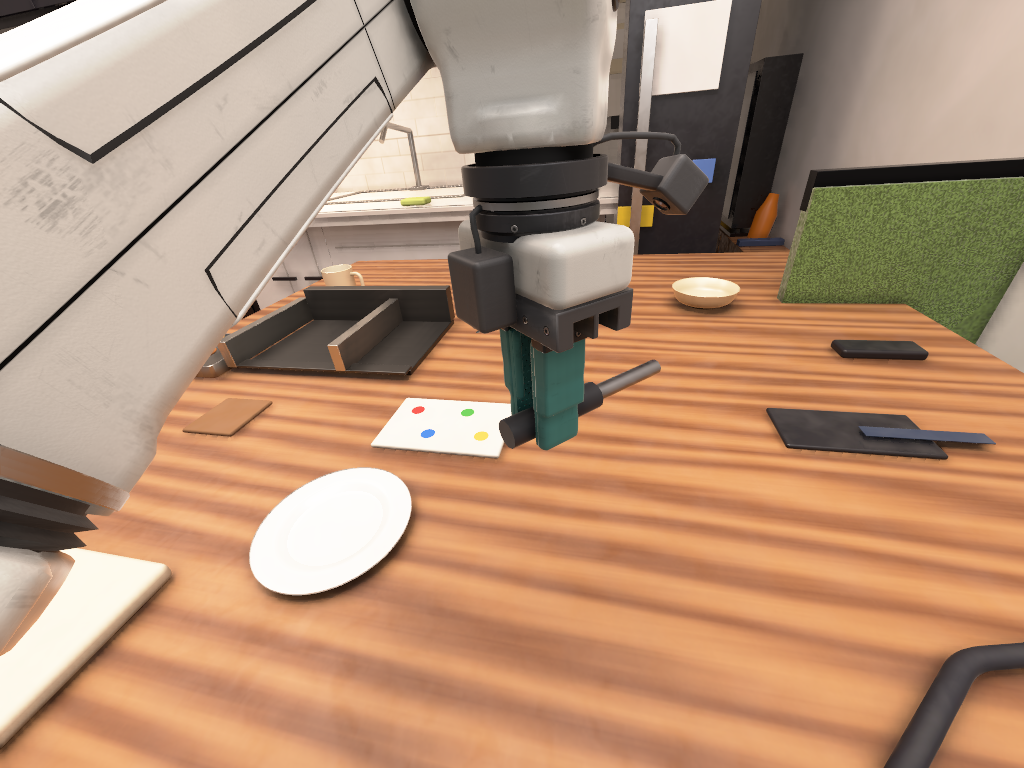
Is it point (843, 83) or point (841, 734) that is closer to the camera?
point (841, 734)

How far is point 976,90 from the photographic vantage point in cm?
94.5

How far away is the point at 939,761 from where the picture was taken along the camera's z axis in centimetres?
27.0

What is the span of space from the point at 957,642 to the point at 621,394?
1.436 ft

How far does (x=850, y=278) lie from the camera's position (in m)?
0.901

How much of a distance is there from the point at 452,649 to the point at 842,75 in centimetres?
222.9

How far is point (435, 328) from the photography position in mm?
952

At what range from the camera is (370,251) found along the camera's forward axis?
2177mm

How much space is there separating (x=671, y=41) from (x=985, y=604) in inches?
65.18

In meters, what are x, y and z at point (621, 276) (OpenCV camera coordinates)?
(0.051, -0.050, 0.187)

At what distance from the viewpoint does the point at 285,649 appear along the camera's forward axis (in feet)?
1.193

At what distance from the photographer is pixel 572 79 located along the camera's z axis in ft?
0.492

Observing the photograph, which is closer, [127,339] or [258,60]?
[127,339]

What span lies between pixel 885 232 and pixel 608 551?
0.945 metres

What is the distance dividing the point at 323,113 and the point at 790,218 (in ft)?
7.653

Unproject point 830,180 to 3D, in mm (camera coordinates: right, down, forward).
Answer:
(658, -420, 824)

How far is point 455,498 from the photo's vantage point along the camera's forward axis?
0.504m

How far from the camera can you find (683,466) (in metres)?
0.522

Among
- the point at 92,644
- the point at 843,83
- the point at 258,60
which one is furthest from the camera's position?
the point at 843,83

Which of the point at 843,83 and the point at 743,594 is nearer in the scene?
the point at 743,594

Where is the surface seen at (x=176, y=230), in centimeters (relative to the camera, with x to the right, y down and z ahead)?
(-7.2, -3.3, 8.5)

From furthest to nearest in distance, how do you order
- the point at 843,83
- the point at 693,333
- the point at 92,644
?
the point at 843,83, the point at 693,333, the point at 92,644

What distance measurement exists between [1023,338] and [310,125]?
130.3 centimetres
